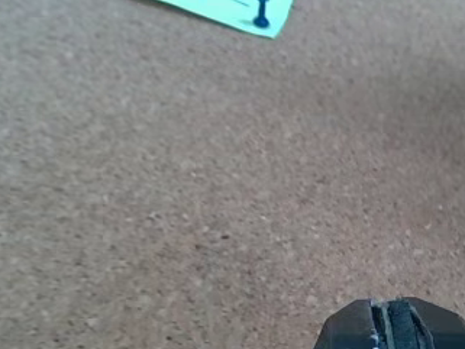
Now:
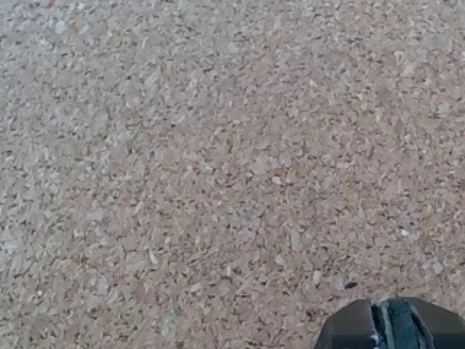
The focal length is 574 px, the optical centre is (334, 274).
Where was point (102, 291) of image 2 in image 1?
[67, 209]
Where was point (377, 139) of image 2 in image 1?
[260, 167]
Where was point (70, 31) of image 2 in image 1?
[74, 59]
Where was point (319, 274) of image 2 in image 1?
[208, 228]
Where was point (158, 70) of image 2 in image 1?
[130, 97]
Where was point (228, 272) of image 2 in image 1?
[152, 216]
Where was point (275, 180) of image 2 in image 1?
[193, 174]
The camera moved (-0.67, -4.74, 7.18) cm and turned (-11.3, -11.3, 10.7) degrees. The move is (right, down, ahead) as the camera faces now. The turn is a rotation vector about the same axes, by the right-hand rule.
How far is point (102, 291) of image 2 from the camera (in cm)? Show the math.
Match in image 1: (67, 209)
Lens distortion: small
With the camera's turn undone = (67, 209) rotated by (11.3, 11.3, -10.7) degrees = (171, 139)
Parallax in y = 139 - 291 = -152 px
Pixels from centre = 139 - 274 = -135 px
Depth = (focal length × move down - pixels from centre × move ahead) / parallax = (574 × (-4.74) - (-135) × 7.18) / (-152) = (-2720.76 - (-969.3)) / (-152) = -1751.46 / (-152) = 11.5 cm
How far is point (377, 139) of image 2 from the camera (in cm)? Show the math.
Match in image 1: (260, 167)
Lens distortion: small
With the camera's turn undone = (260, 167) rotated by (11.3, 11.3, -10.7) degrees = (342, 52)
Parallax in y = 52 - 139 = -87 px
Pixels from centre = 52 - 274 = -222 px
Depth = (focal length × move down - pixels from centre × move ahead) / parallax = (574 × (-4.74) - (-222) × 7.18) / (-87) = (-2720.76 - (-1593.96)) / (-87) = -1126.8 / (-87) = 13.0 cm
